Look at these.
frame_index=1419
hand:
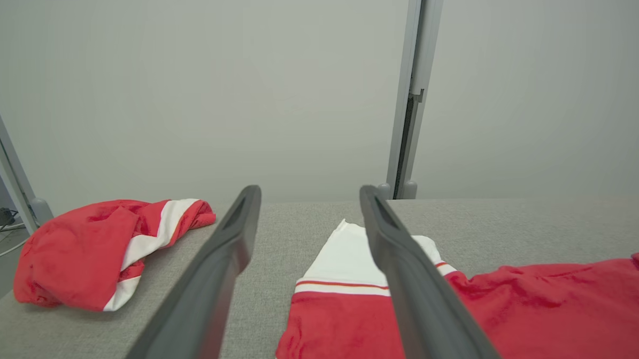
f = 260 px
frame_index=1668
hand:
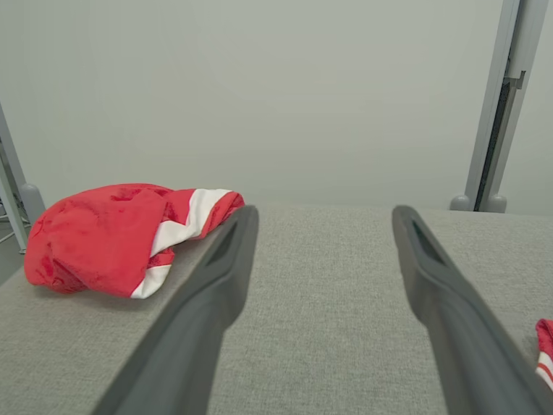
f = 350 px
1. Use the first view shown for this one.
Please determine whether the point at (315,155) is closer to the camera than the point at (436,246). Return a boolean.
false
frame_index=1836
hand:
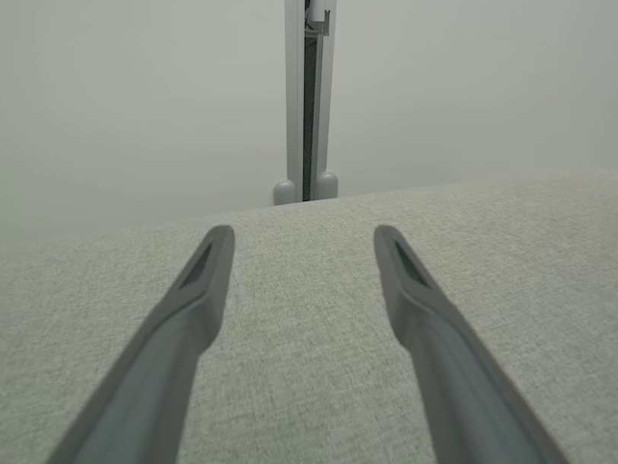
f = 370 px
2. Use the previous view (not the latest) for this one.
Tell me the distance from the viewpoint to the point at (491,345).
Looks like 0.056 metres.
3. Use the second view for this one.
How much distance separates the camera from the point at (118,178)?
The depth is 0.828 metres.
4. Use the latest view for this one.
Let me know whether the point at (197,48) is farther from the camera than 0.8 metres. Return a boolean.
false
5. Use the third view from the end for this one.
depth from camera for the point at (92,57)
I'd say 0.558 metres.
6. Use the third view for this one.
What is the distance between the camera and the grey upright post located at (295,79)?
Depth: 0.560 metres.
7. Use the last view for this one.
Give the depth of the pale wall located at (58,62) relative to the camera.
Depth: 0.450 metres.
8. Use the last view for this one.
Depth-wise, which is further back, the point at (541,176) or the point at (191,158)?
The more distant is the point at (191,158).
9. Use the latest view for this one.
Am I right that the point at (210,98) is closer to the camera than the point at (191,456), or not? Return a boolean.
false
